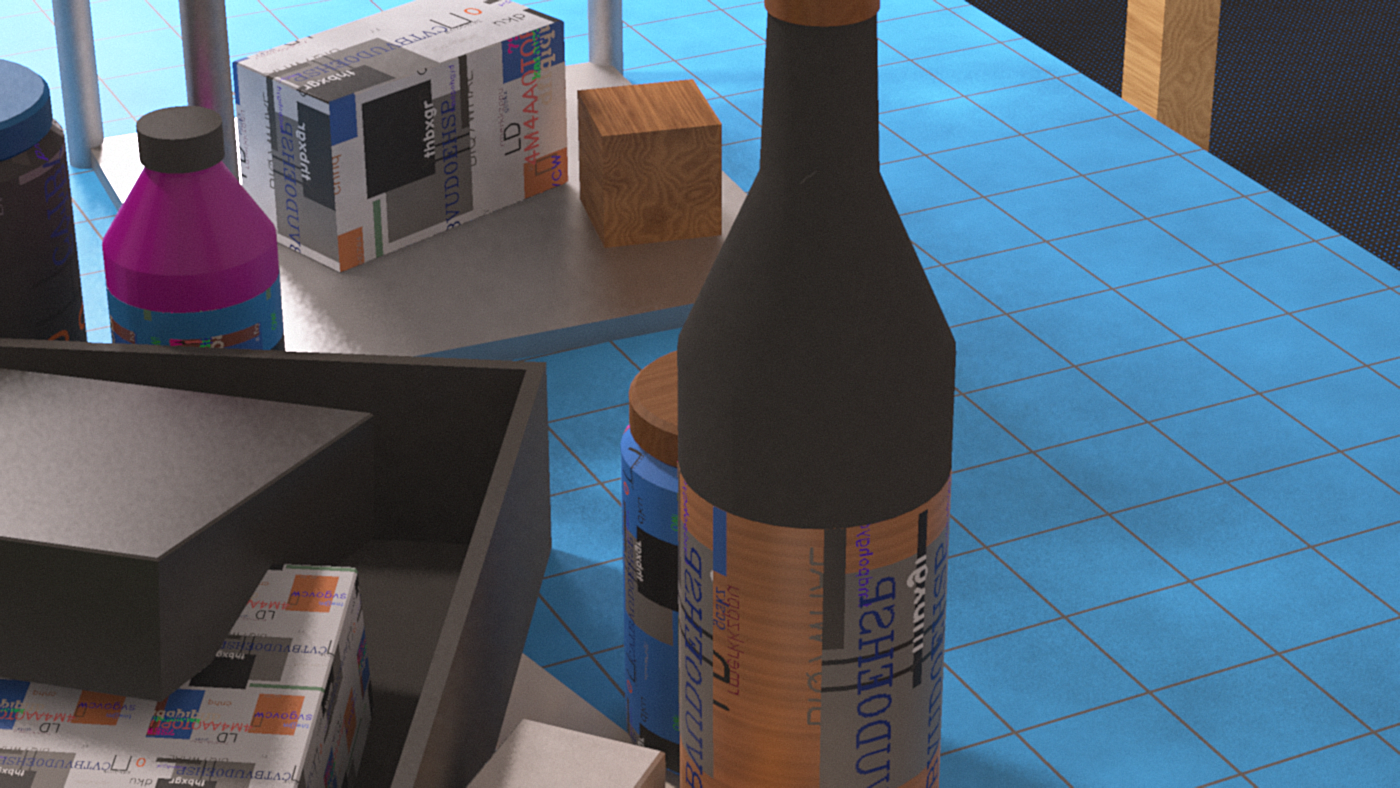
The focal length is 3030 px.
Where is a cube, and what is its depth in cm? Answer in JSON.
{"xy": [650, 162], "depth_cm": 127.8}
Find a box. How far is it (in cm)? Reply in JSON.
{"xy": [402, 125], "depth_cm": 126.7}
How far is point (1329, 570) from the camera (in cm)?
107.8
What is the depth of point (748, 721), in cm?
84.5
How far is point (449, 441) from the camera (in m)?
1.069
